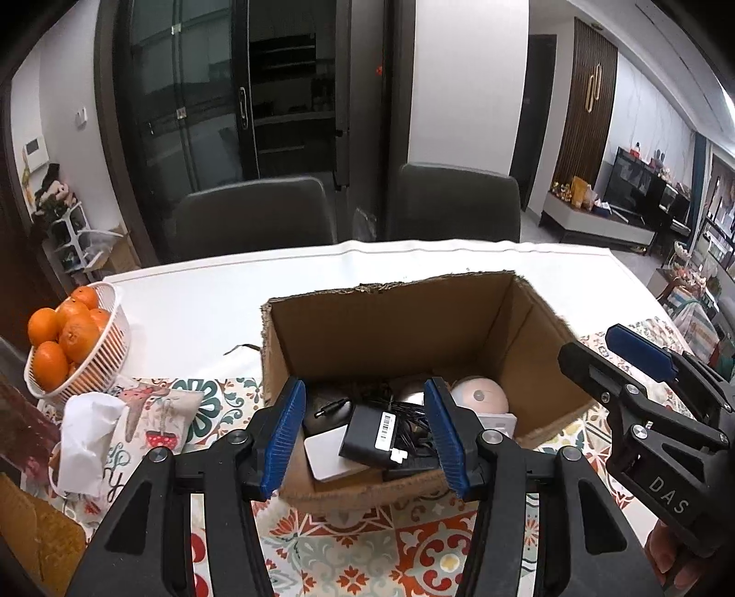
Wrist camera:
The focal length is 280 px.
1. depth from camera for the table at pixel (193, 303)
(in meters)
Roughly 0.427 m
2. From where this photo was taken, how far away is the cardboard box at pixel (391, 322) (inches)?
Roughly 10.0 in
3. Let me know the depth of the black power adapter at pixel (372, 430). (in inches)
Roughly 9.0 in
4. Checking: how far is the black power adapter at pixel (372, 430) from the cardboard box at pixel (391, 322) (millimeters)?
Roughly 97 mm
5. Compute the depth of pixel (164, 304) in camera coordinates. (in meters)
Roughly 0.423 m
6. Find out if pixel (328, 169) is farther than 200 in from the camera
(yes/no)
No
